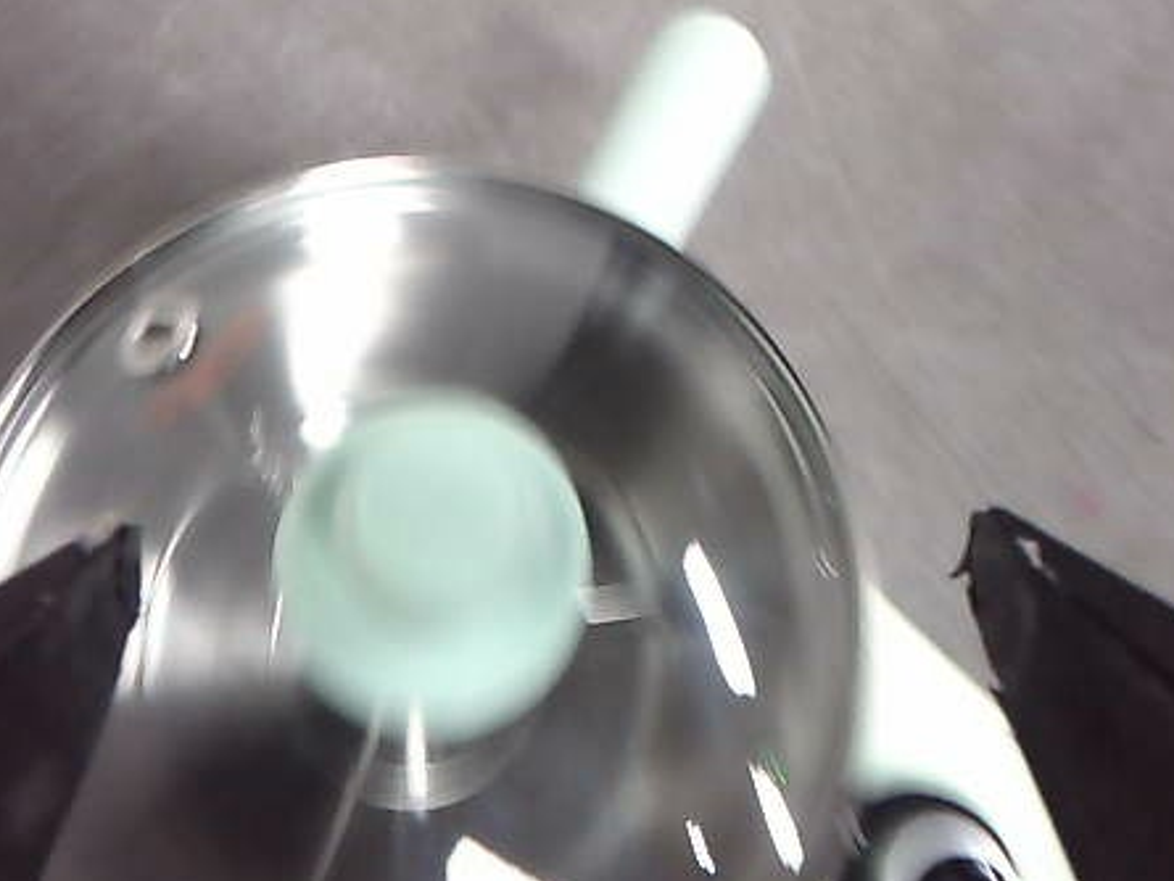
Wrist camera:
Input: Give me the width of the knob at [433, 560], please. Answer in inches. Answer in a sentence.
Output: The width across the knob at [433, 560] works out to 1.9 inches.
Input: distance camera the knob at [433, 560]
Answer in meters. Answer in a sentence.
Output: The knob at [433, 560] has a depth from the camera of 0.168 meters.
